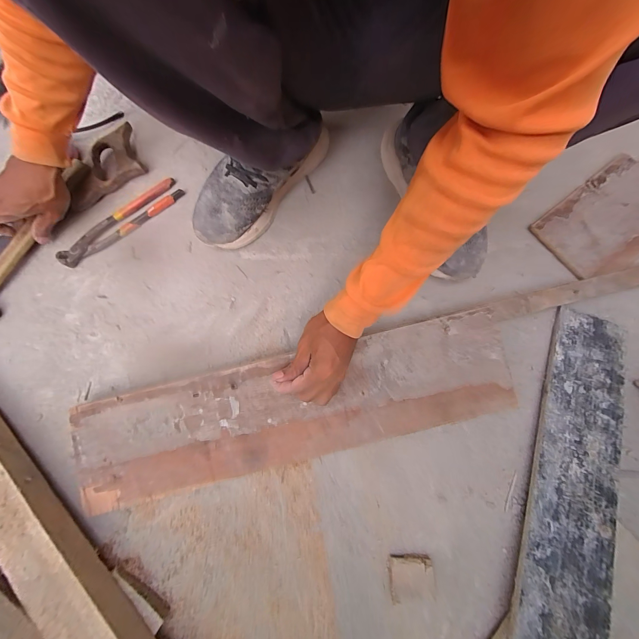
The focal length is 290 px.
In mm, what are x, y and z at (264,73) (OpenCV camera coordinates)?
(-46, -208, 246)

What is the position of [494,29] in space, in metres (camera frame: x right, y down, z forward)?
(0.106, -0.175, 0.175)

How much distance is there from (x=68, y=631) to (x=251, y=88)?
58.3 centimetres

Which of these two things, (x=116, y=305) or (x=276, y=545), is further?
(x=116, y=305)

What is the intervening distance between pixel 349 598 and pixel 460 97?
543mm

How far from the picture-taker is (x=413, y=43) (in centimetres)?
30.4

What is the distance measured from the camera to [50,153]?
373 mm

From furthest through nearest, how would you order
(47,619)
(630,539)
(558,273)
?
(558,273) > (630,539) > (47,619)

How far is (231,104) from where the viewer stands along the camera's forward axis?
26.6 cm

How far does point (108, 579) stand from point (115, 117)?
724mm

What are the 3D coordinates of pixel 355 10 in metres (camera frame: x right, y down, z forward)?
(0.036, -0.302, 0.283)

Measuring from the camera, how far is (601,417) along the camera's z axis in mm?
394

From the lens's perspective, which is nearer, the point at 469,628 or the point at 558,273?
the point at 469,628

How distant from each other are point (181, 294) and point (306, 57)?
35.0 centimetres

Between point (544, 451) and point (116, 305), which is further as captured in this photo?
point (116, 305)

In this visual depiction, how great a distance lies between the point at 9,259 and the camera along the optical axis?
44.8 centimetres

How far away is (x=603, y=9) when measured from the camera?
0.152 m

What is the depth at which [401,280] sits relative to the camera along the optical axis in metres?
0.293

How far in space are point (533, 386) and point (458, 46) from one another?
427 mm

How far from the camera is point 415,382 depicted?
401mm

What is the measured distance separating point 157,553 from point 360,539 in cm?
26.7

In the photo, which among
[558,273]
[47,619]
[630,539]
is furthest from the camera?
[558,273]

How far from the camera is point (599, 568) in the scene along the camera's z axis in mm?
337
